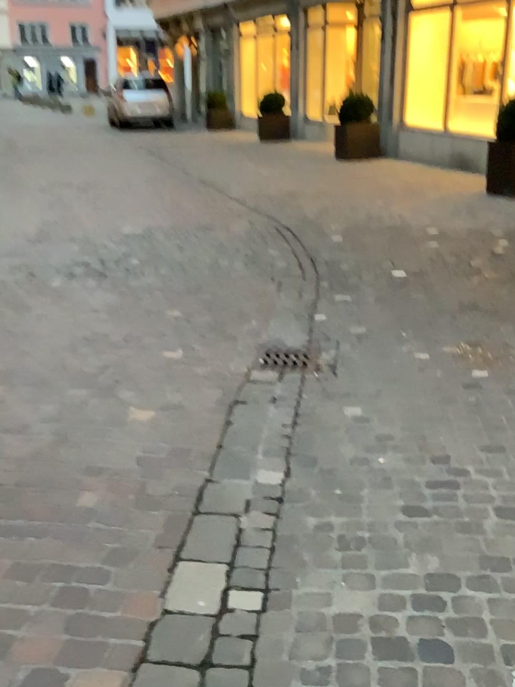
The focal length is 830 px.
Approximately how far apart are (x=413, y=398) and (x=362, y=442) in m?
0.54

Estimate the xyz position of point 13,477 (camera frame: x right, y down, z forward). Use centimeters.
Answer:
(-85, 46, 286)

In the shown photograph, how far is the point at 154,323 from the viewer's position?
461cm

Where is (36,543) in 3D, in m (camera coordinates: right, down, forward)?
(-0.66, 0.59, 2.43)

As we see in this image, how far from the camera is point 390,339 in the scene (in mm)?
4404

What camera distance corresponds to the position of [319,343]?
4.36 m

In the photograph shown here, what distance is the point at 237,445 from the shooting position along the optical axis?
3164 mm

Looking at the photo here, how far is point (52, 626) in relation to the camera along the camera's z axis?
6.66 ft

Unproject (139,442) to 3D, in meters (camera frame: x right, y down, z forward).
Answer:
(-0.46, 0.38, 3.17)

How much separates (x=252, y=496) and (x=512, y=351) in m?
2.01

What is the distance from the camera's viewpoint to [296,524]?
8.46 ft

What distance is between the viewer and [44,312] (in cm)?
473

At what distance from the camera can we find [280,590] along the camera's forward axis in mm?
2224

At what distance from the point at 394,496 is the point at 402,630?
29.8 inches

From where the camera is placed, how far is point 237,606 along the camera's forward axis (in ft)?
7.05
